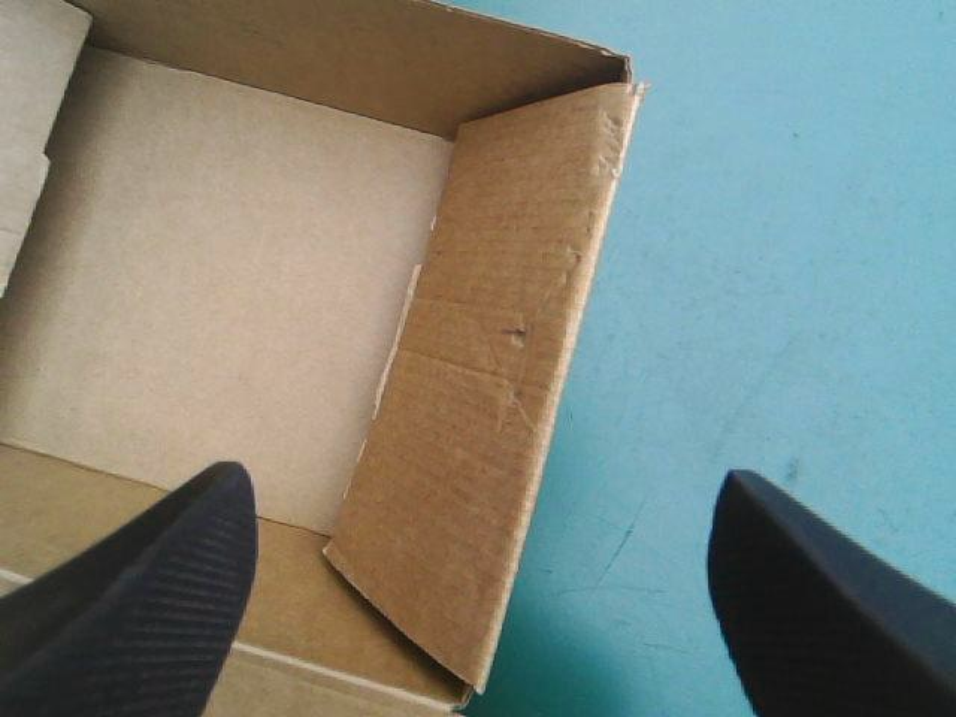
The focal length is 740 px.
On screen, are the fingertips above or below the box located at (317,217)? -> below
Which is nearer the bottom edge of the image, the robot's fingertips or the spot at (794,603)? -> the spot at (794,603)
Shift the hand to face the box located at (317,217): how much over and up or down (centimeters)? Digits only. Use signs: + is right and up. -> -7.0, +0.4
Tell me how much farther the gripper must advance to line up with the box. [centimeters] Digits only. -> 21.0
